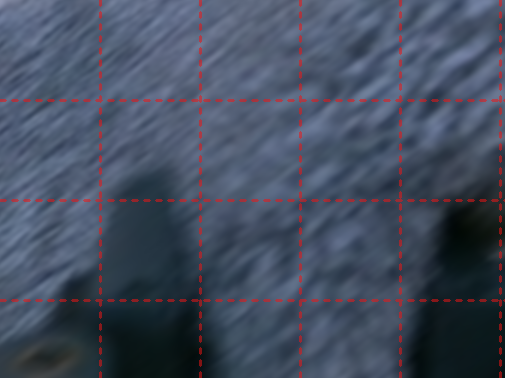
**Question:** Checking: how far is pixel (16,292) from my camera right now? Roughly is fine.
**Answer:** 12 cm

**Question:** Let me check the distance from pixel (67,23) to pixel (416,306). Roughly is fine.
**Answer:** 10 cm

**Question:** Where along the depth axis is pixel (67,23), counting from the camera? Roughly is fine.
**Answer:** 16 cm

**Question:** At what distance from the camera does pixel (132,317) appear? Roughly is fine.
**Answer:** 7 cm

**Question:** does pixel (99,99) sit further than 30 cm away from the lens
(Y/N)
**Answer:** N

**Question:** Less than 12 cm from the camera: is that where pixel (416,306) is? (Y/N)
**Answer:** Y

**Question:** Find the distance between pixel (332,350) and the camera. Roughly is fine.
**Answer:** 8 cm

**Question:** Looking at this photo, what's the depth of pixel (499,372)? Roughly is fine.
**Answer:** 8 cm

